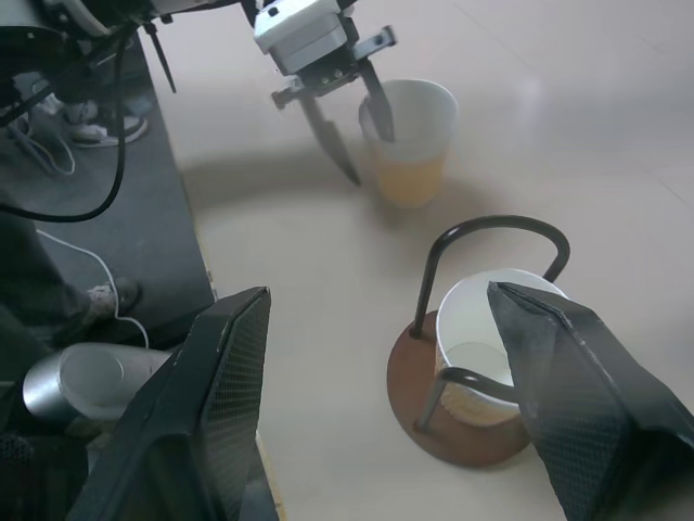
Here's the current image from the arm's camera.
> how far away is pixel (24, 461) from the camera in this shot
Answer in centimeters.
Pixel (24, 461) sits about 28.6 cm away.
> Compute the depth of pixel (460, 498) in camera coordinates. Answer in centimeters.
Depth: 25.0 cm.
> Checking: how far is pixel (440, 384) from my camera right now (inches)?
I'd say 7.8 in.
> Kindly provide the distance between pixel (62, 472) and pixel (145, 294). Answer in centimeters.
92.3 cm or so.
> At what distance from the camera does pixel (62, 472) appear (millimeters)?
About 310 mm.
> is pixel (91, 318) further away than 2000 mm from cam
No.
